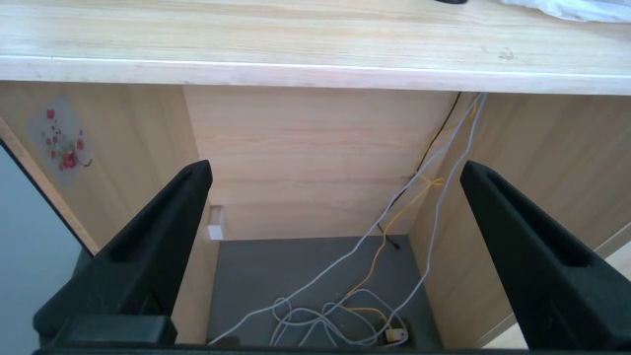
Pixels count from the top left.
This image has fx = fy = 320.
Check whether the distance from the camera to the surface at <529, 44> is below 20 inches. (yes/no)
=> yes
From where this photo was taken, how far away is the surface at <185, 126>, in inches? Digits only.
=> 30.2
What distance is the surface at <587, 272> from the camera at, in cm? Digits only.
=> 8.0
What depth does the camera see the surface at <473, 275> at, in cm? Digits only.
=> 87.6
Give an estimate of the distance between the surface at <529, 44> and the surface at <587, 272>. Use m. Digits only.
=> 0.314
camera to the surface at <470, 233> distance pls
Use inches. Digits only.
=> 34.8
